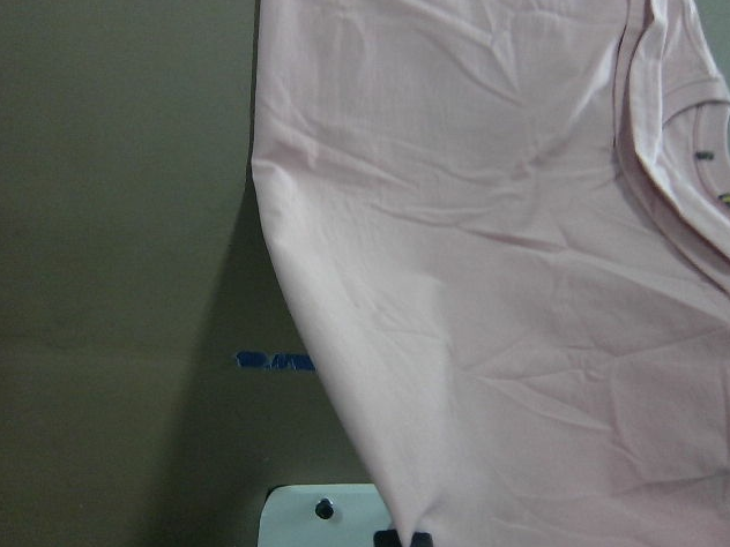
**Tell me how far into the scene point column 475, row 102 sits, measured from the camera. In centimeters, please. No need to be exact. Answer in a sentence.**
It's 36 cm away.

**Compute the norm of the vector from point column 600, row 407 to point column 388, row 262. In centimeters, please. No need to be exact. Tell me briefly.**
Just about 17 cm.

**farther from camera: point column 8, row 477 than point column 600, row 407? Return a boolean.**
false

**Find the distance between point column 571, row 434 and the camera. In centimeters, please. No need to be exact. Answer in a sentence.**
Its depth is about 35 cm.

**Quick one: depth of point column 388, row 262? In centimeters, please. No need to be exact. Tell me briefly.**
Roughly 34 cm.

